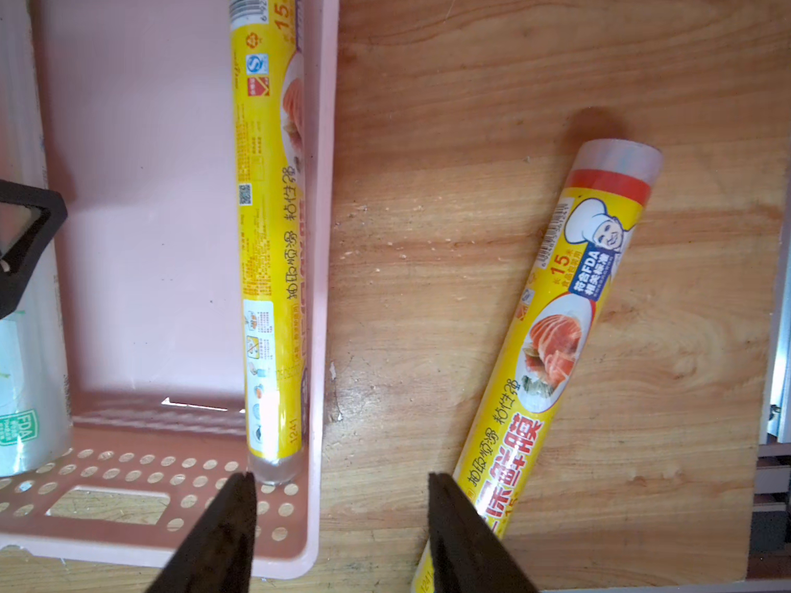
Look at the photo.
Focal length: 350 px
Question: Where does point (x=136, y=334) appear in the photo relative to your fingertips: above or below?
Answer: above

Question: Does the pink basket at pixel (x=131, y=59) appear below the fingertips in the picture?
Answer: no

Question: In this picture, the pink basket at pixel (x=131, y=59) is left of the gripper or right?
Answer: left

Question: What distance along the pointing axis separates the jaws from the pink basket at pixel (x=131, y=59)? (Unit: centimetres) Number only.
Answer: 19.5

